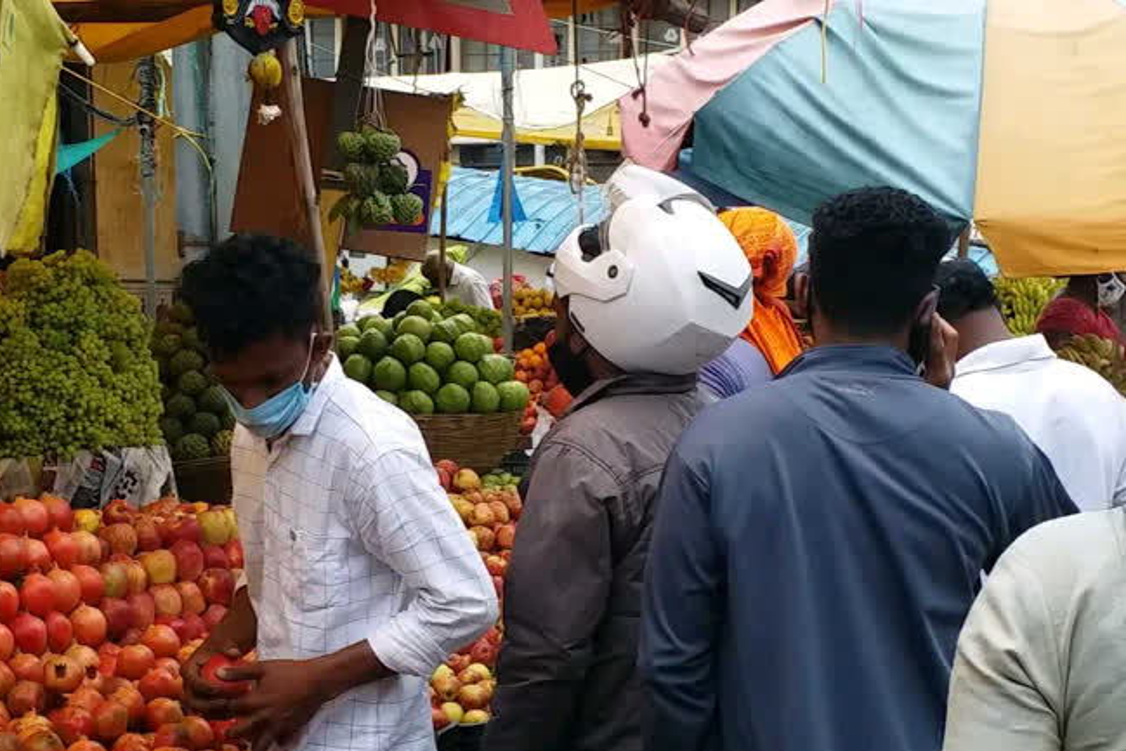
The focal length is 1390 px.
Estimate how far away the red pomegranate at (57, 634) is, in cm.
368.8
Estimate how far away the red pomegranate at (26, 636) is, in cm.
360.9
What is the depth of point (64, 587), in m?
3.766
